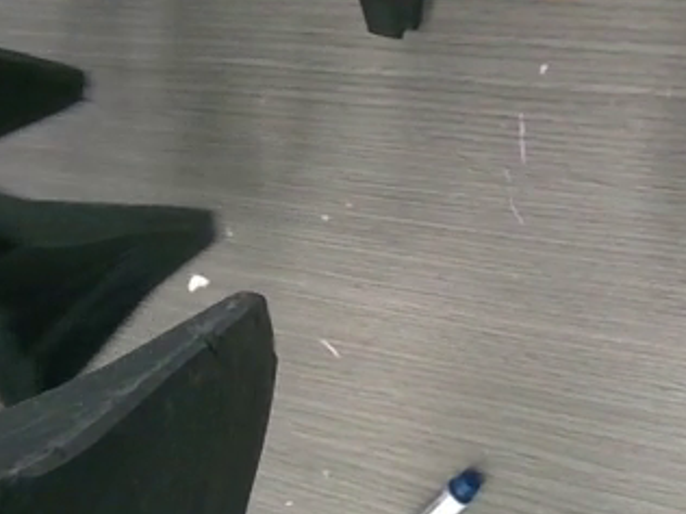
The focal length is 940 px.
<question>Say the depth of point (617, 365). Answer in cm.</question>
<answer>~31.4 cm</answer>
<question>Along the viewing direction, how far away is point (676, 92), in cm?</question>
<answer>~28.8 cm</answer>
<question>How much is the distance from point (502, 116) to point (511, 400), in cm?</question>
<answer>~10.2 cm</answer>
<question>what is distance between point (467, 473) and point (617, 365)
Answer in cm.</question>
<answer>~7.3 cm</answer>
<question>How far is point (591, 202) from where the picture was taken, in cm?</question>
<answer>~30.9 cm</answer>
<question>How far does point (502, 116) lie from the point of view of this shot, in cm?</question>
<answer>~32.1 cm</answer>
